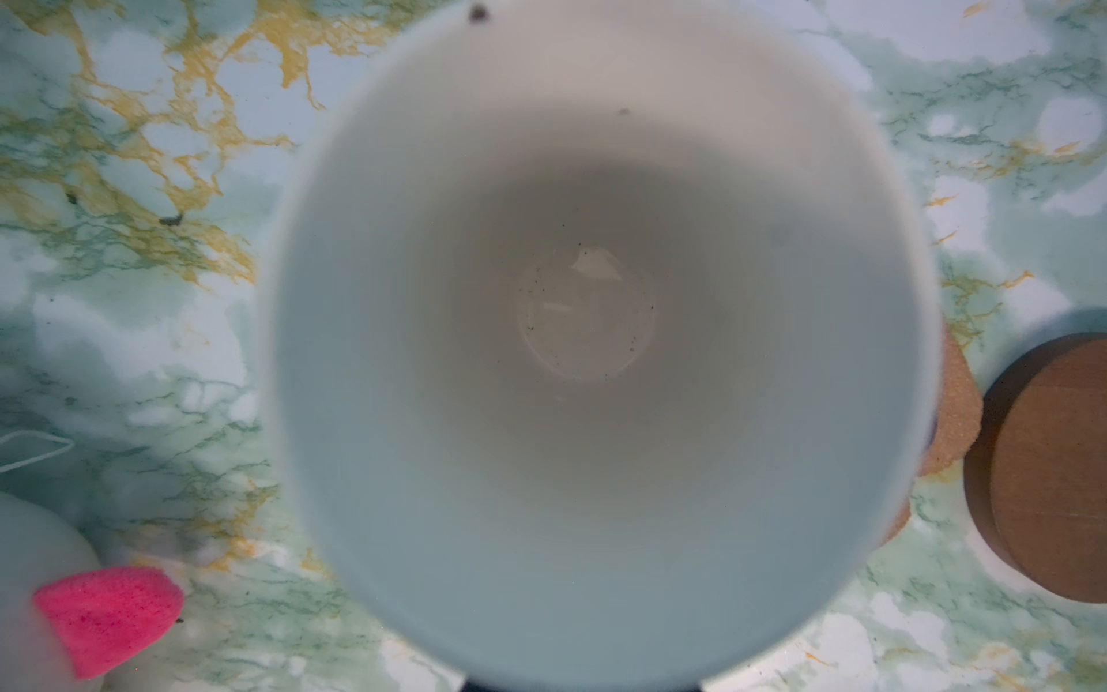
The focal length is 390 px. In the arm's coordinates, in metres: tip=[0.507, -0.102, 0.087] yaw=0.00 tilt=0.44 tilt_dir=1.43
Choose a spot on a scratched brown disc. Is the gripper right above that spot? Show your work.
Scratched brown disc: at (1012, 472)
Spot straight below the gripper: (559, 441)
Offset right in the image ≈ 0.194 m
Offset up in the image ≈ -0.012 m
Image right, in the arm's axes = (cos(yaw), sin(yaw)) = (cos(0.00), sin(0.00)) = (1.000, 0.000)
Image up, in the arm's axes = (-sin(yaw), cos(yaw)) = (0.000, 1.000)
Move = offset right × image right + offset up × image up = 0.194 × (1.000, 0.000) + (-0.012) × (0.000, 1.000) = (0.194, -0.012) m
Goal = tip + move = (0.507, -0.102) + (0.194, -0.012) = (0.701, -0.114) m
Distance to move = √(0.194² + (-0.012)²) = 0.194 m
Lined up (within 0.02 m)? 0.194 ≥ 0.02, so no
